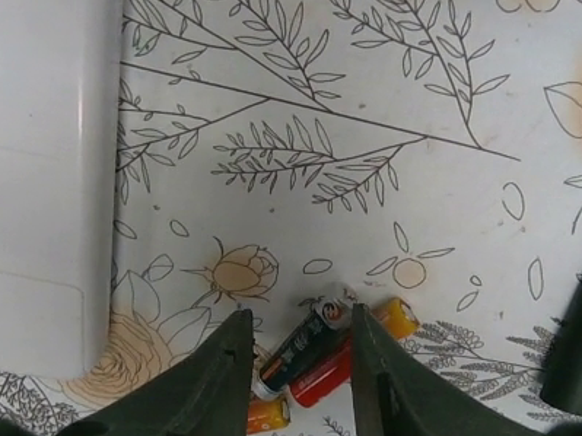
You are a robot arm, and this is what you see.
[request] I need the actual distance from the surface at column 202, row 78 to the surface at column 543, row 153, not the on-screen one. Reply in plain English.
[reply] The segment joining the surface at column 202, row 78 and the surface at column 543, row 153 has a length of 0.087 meters.
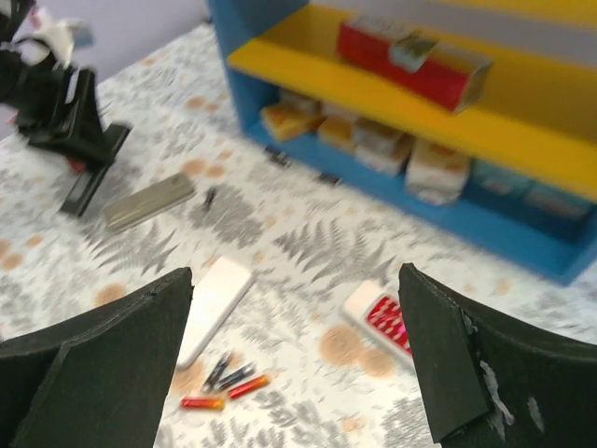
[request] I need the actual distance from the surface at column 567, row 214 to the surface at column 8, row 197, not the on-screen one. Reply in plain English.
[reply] The segment joining the surface at column 567, row 214 and the surface at column 8, row 197 has a length of 0.811 meters.
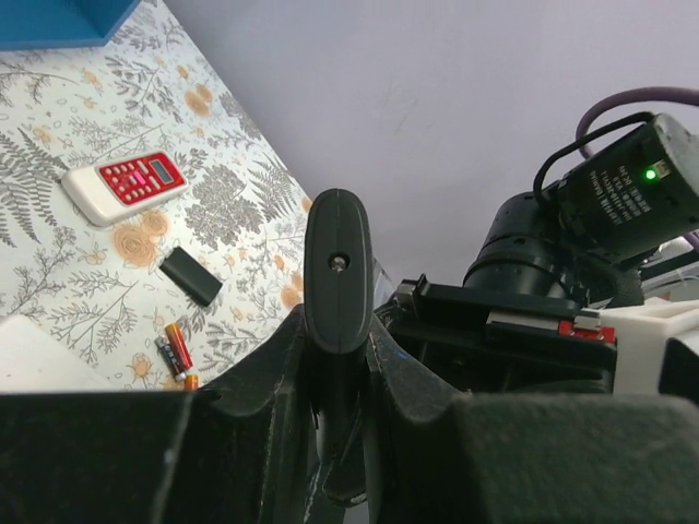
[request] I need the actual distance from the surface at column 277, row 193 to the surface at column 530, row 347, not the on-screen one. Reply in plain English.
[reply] The segment joining the surface at column 277, row 193 and the surface at column 530, row 347 has a length of 0.537 meters.
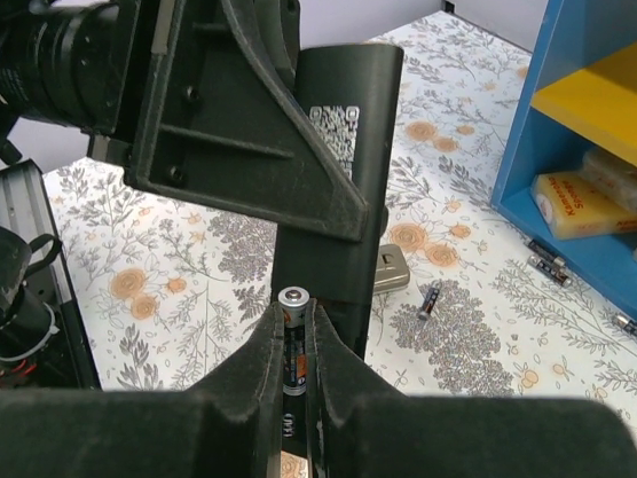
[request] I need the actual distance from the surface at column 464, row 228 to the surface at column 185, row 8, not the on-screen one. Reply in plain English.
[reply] The segment joining the surface at column 464, row 228 and the surface at column 185, row 8 has a length of 0.388 meters.
